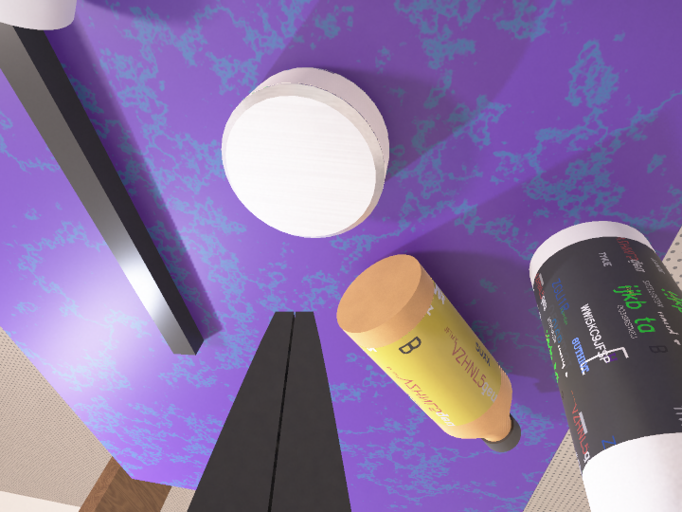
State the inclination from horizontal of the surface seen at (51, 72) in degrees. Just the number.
90
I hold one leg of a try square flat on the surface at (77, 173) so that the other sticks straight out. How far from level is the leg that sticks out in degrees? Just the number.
90
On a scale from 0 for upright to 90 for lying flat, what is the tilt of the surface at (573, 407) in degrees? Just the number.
0
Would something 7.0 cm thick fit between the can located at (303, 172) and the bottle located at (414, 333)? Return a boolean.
False
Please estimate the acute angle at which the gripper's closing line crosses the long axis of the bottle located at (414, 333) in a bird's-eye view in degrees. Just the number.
52
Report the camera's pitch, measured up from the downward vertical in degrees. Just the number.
40
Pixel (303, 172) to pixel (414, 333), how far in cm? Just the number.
10.8
